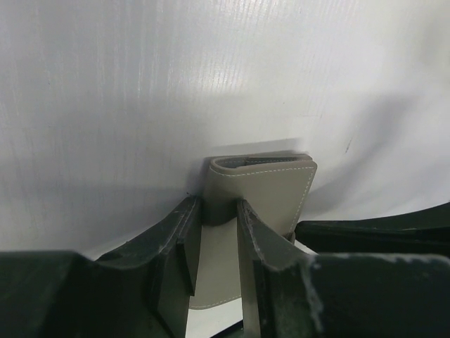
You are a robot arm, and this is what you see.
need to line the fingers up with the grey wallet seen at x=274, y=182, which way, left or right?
right
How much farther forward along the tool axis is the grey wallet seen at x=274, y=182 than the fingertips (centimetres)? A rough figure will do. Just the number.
1
